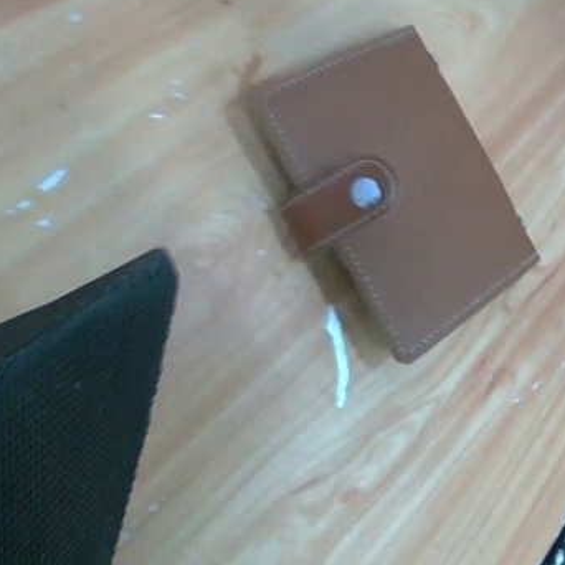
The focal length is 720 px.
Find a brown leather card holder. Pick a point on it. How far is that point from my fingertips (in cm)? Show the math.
Where the fingertips would meet: pixel (382, 266), depth ~ 14.9 cm
Brown leather card holder: pixel (400, 204), depth ~ 25.0 cm
Ahead = object depth - fingertip depth = 25.0 - 14.9 = 10.1 cm
Right of the fingertips ~ 0.6 cm
Down from the fingertips ~ -0.9 cm
Total distance = sqrt(ahead**2 + right**2 + down**2) = sqrt(10.1**2 + 0.6**2 + (-0.9)**2) = 10.2 cm
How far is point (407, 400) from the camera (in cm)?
25.1
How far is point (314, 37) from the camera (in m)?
0.27
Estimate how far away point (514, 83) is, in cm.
31.5
